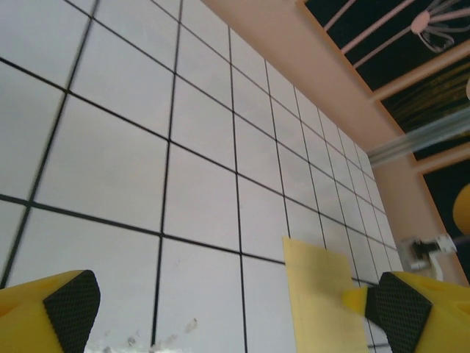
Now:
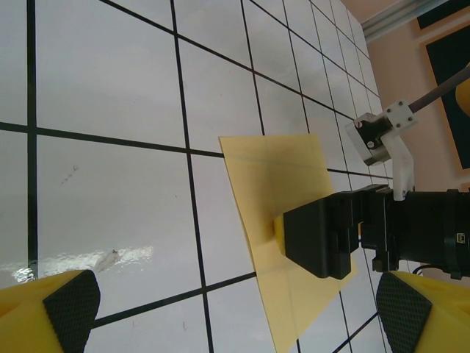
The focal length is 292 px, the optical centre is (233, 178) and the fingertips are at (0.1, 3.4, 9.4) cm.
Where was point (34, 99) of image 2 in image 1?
[164, 216]
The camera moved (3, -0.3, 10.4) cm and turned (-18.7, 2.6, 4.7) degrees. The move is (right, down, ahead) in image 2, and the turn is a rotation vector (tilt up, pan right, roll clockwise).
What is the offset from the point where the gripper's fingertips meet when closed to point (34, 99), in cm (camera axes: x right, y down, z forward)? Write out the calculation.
In image 1: (164, 216)
Lens distortion: small
With the camera's turn undone = (164, 216) rotated by (18.7, -2.6, -4.7) degrees = (149, 126)
Parallax in x = 149 - 34 = 115 px
Pixels from centre = 149 - 233 = -84 px
Depth = (focal length * move right - pixels from centre * move ahead) / parallax = (292 * 3 - (-84) * 10.4) / 115 = (876 - (-873.6)) / 115 = 1749.6 / 115 = 15.2 cm
Right of the camera ≈ -10.5 cm
Down from the camera ≈ -4.2 cm
Offset = (right, down, depth) - fingertips = (-10.5, -4.2, 15.2) - (0.1, 3.4, 9.4) = (-10.6, -7.6, 5.8) cm
Between the fingers? no
